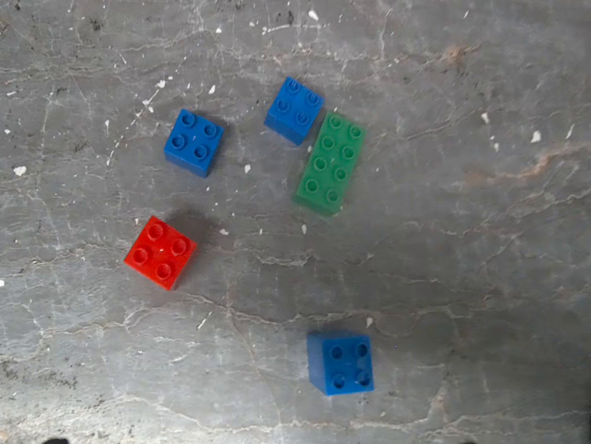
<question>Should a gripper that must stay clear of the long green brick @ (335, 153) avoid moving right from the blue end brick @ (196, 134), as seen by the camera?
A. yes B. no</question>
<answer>A.</answer>
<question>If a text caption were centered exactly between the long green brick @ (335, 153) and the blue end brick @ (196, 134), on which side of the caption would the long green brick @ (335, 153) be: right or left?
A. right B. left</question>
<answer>A.</answer>
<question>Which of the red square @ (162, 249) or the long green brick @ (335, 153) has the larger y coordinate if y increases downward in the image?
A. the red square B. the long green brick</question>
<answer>A.</answer>
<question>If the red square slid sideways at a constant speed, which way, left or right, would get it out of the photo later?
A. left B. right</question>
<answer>B.</answer>
